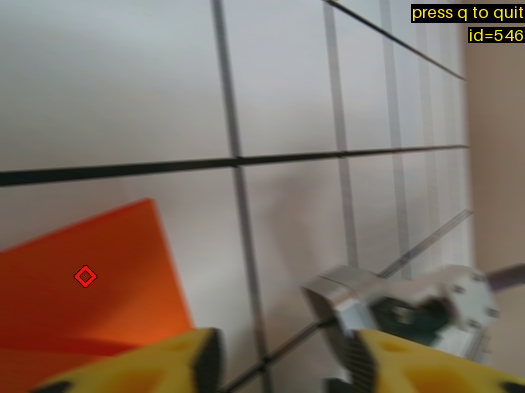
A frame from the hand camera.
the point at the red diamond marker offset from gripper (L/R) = 0.062 m to the left
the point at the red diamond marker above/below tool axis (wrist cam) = 0.007 m up
